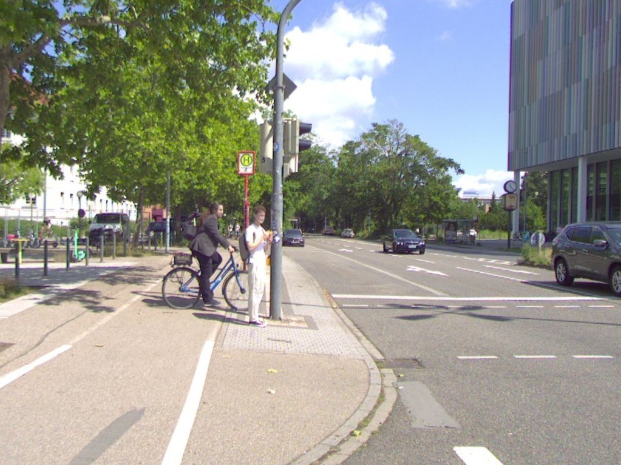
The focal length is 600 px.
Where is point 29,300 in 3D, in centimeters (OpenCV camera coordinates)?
(-468, 109, 957)

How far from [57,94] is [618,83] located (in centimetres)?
5256

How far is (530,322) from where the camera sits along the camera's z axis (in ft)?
34.2

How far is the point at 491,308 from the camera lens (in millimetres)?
12111

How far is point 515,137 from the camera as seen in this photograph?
74394 millimetres

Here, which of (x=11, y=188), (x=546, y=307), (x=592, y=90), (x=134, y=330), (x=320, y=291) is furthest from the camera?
(x=592, y=90)

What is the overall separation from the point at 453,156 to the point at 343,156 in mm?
16127

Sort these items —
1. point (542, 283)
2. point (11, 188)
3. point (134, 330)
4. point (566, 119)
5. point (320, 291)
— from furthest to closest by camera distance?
1. point (566, 119)
2. point (11, 188)
3. point (542, 283)
4. point (320, 291)
5. point (134, 330)

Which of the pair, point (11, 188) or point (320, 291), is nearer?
point (320, 291)

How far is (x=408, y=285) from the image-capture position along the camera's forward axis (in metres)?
16.4

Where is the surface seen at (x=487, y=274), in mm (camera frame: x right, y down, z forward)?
(5577, 1303, 20040)

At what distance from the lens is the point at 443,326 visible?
32.5 ft

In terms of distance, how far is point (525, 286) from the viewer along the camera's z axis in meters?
16.5

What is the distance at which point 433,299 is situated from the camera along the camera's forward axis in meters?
13.3

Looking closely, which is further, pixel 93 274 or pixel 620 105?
pixel 620 105

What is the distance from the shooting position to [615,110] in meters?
54.3

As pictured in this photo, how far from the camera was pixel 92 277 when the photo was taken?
42.8 feet

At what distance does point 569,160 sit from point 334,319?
63164mm

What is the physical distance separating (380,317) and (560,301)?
4844mm

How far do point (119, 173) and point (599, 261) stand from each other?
51.8 ft

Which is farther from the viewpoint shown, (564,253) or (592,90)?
(592,90)

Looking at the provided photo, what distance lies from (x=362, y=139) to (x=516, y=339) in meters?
73.2

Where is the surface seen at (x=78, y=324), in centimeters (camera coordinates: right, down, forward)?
(-324, 123, 809)
